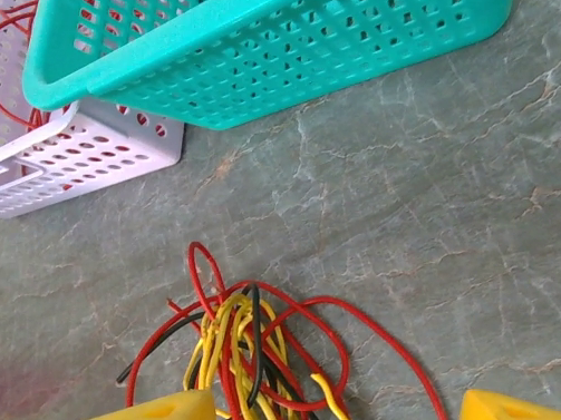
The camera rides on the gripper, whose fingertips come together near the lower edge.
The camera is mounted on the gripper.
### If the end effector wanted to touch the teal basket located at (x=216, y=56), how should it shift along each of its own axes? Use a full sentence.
Getting the fingertips onto the teal basket located at (x=216, y=56) requires moving 2 inches to the left, 3 inches up and 6 inches forward.

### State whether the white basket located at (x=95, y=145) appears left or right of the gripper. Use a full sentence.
With respect to the fingers, the white basket located at (x=95, y=145) is located on the left.

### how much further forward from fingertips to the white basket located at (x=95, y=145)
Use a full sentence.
The approach-axis offset between the TCP and the white basket located at (x=95, y=145) is 8 inches.

